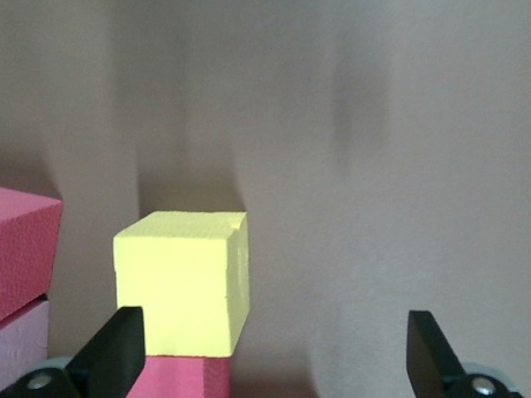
What is the remaining forward travel for the fingers to reach the yellow block seen at [179, 262] (metres)? Leave out the unit.
0.057
Work out how far left or right the yellow block seen at [179, 262] is from the claw. Give it in metres.
left by 0.052
wrist camera vertical offset from the gripper axis to the yellow block seen at [179, 262]
Give it in metres.
up by 0.009
